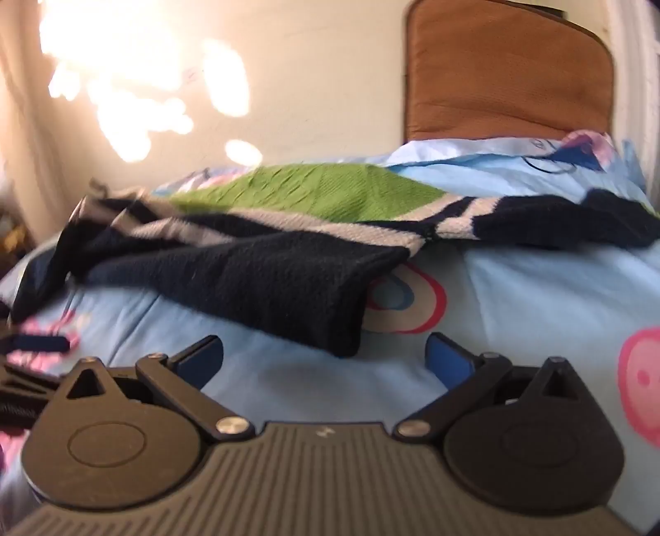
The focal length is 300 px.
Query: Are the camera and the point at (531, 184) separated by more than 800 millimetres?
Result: No
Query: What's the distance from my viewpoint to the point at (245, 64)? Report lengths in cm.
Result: Depth: 43.7 centimetres.
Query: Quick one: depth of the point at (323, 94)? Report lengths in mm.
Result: Somewhere near 467 millimetres.
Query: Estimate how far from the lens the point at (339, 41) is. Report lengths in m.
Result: 0.407 metres.
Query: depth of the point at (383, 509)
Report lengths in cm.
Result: I'd say 3.5 centimetres.
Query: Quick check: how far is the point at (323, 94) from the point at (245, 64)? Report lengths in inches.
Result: Straight line: 5.9 inches.
